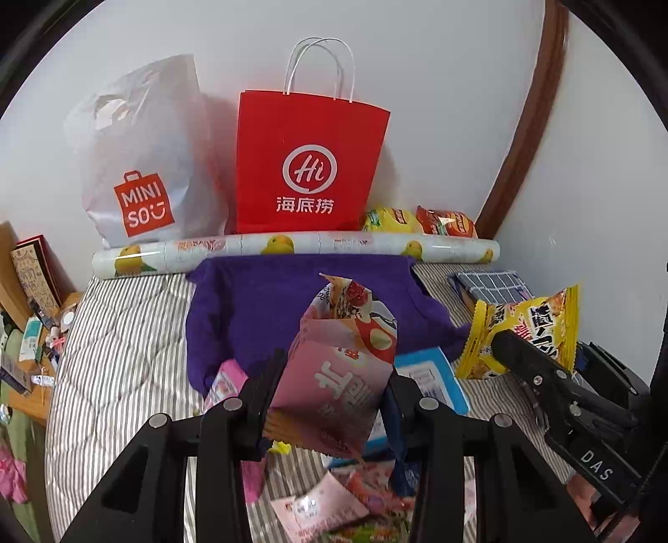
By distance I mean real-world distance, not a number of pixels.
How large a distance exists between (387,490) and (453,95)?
68.0 cm

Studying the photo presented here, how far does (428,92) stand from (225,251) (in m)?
0.502

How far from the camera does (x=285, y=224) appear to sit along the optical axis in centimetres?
42.9

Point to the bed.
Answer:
(109, 355)

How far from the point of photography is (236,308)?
1.106ft

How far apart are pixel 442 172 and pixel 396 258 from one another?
0.306 m

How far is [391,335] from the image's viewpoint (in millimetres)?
108

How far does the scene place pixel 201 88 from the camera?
291 mm

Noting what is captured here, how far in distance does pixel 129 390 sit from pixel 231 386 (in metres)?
0.155

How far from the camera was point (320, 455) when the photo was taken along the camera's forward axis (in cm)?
22.1

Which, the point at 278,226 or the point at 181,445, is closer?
the point at 181,445

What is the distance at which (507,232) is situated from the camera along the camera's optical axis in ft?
2.045

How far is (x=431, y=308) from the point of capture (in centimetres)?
36.8

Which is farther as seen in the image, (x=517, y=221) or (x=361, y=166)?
(x=517, y=221)

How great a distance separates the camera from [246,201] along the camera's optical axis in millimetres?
380

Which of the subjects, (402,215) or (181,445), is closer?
(181,445)

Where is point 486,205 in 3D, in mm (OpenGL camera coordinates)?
(480, 258, -645)

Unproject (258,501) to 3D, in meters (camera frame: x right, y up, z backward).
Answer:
(-0.067, -0.199, -0.173)
